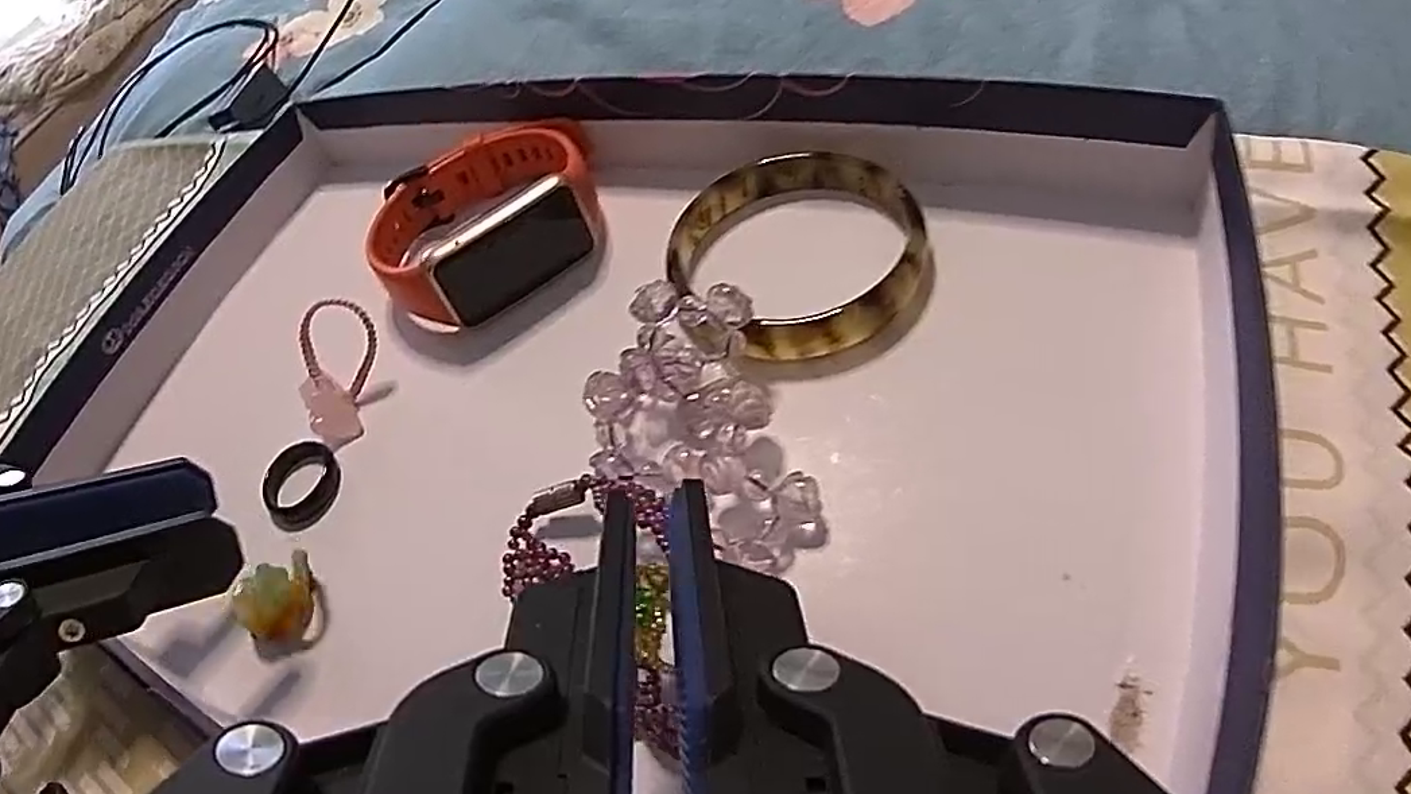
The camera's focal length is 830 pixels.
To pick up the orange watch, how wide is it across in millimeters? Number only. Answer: 61
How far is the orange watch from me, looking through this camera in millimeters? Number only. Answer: 200
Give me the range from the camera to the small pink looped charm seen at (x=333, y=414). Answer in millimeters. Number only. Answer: 204
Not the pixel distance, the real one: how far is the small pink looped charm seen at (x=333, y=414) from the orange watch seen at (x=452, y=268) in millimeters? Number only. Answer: 50
